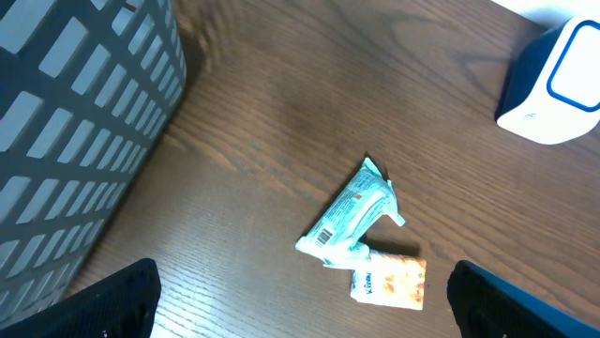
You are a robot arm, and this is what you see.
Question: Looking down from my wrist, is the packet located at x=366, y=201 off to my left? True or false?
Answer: False.

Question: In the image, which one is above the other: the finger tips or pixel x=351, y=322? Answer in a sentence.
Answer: In the image, the finger tips are above pixel x=351, y=322.

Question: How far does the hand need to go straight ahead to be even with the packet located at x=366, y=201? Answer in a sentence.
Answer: The axial distance from the jaws to the packet located at x=366, y=201 is 8 in.

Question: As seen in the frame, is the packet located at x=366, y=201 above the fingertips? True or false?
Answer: True.

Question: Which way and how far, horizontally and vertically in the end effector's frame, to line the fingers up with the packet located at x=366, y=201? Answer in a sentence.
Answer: It's 3 in to the right and 4 in down in the gripper's frame.

